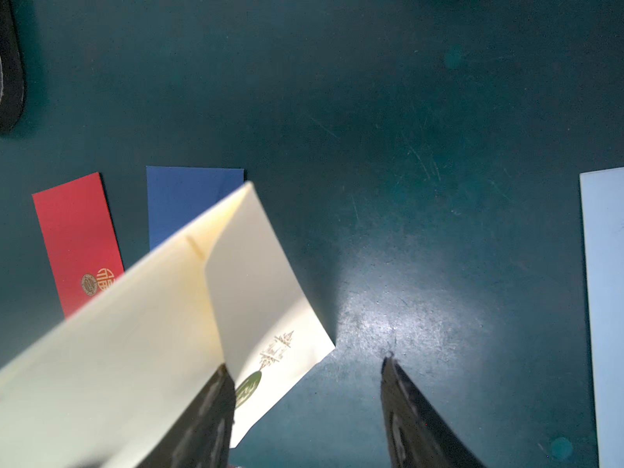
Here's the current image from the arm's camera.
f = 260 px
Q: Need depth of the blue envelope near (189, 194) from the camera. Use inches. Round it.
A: 10 inches.
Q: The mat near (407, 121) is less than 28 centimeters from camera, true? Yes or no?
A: Yes.
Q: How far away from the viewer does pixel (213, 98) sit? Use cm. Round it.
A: 24 centimeters.
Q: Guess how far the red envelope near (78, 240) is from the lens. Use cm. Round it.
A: 30 centimeters.
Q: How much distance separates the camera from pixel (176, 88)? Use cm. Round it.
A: 24 centimeters.
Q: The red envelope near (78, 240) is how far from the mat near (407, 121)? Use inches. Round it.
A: 15 inches.
